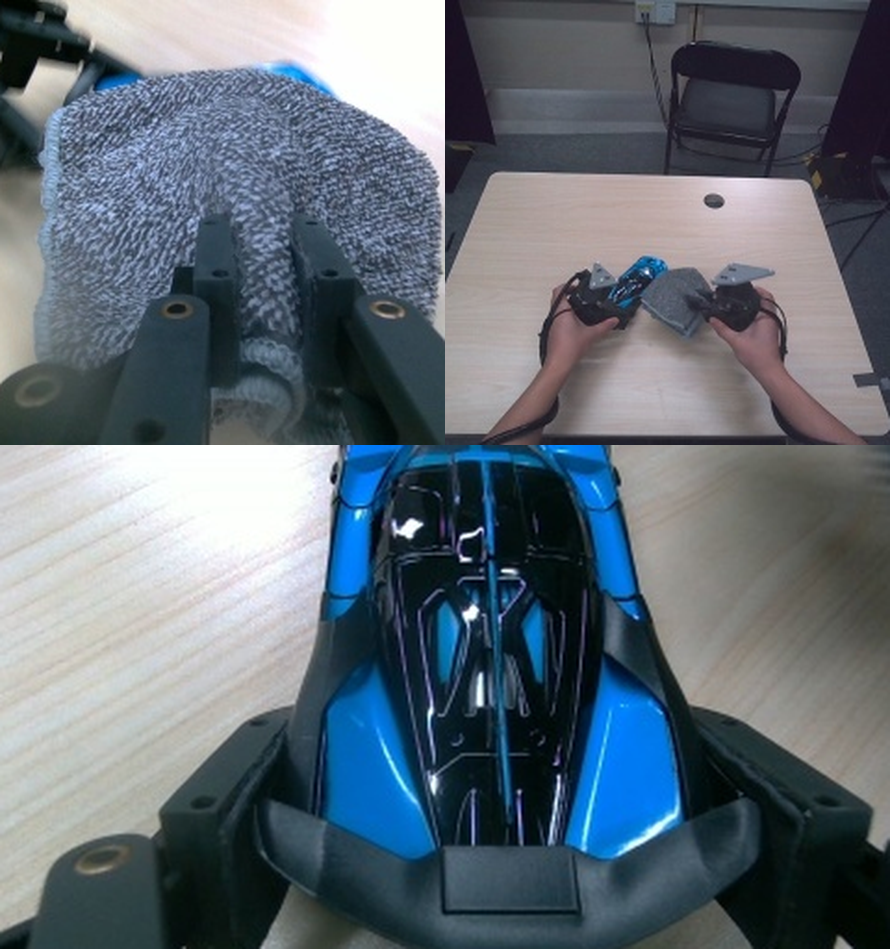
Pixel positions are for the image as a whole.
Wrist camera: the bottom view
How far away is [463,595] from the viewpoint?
80 mm

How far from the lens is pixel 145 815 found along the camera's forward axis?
104mm

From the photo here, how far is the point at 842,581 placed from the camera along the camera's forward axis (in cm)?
14.0

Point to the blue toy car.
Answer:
(492, 658)

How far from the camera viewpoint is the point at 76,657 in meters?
0.124

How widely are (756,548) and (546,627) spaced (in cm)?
10.0

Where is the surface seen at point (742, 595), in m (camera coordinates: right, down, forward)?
(0.076, -0.026, 0.137)

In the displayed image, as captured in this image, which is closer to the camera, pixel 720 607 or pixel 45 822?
pixel 45 822

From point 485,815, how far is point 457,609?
1.20 inches

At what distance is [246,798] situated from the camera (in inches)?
2.50

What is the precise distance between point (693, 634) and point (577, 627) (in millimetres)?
64

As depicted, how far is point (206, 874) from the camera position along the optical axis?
59 millimetres

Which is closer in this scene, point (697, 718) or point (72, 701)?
point (697, 718)

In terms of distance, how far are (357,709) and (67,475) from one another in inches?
5.80

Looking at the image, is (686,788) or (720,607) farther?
(720,607)

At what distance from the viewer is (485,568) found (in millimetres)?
81

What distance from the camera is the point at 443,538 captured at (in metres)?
0.084

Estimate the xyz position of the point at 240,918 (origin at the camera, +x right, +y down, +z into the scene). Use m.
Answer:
(-0.024, 0.026, 0.062)
